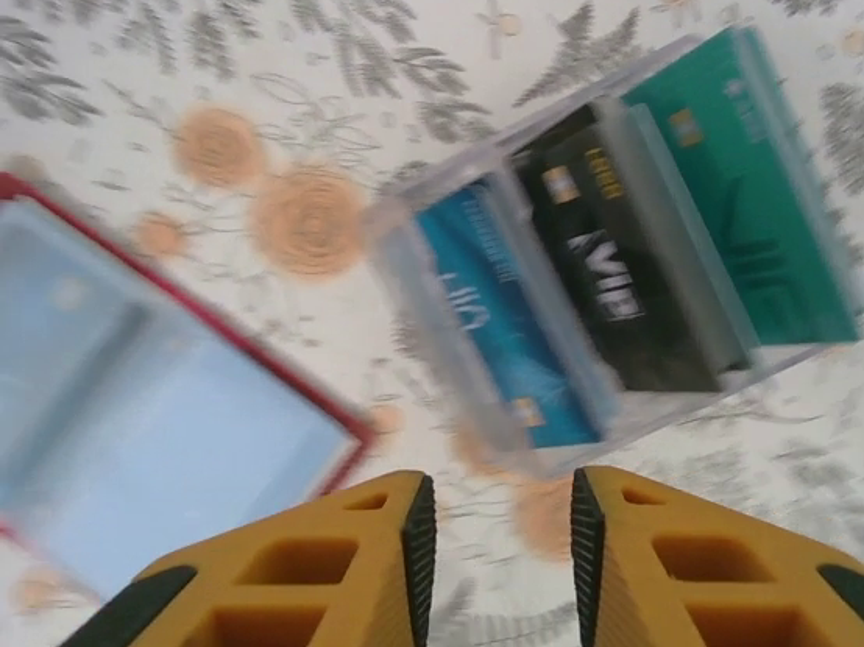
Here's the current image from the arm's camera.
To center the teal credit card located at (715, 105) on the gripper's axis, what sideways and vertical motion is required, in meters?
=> It's 0.059 m to the right and 0.040 m up in the gripper's frame.
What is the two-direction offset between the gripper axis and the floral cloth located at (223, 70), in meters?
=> To line the gripper up with the floral cloth located at (223, 70) in its own frame, it should move 0.100 m to the left and 0.041 m up.
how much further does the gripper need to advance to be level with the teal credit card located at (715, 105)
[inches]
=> Approximately 4.1 in.
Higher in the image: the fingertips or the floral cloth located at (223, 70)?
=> The floral cloth located at (223, 70) is higher in the image.
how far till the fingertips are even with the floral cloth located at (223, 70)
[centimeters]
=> 16.1 cm along the approach axis.
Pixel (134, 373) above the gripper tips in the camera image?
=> Yes.
